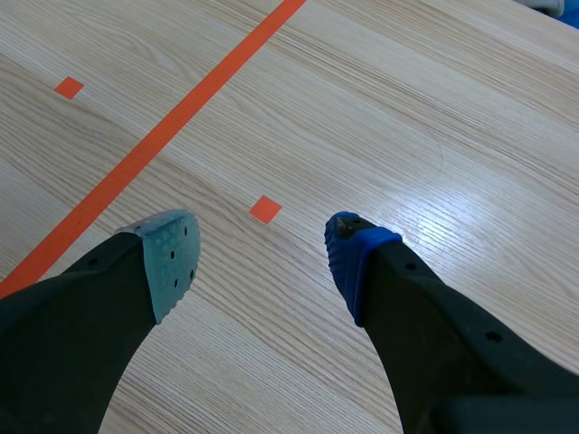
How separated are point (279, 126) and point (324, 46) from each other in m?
0.12

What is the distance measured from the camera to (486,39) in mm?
398

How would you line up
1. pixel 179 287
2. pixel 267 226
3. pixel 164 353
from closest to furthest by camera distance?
pixel 179 287
pixel 164 353
pixel 267 226

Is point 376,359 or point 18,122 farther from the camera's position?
point 18,122

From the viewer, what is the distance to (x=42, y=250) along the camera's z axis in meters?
0.26

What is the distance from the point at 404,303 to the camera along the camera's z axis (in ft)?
0.31

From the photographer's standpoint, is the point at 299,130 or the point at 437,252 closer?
the point at 437,252

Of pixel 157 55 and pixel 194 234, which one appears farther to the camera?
pixel 157 55

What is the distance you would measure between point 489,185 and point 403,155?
0.277 feet

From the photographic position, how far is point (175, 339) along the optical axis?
250mm

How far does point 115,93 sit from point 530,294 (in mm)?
403

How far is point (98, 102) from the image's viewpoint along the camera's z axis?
31.8 centimetres

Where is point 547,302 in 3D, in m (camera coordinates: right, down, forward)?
(0.208, 0.072, 0.287)

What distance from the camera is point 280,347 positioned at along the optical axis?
0.835 feet

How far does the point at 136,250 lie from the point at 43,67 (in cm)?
32.8

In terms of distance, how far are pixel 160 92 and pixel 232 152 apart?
0.09 meters

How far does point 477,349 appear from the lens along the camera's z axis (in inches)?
2.73

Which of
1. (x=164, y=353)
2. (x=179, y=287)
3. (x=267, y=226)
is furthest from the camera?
(x=267, y=226)

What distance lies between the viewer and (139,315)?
4.25 inches

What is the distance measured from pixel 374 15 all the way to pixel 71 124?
0.33 metres

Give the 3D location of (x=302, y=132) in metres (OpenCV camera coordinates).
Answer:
(0.007, -0.076, 0.327)

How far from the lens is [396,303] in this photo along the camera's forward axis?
10.0 cm

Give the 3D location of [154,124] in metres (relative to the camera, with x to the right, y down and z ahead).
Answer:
(-0.126, -0.082, 0.315)
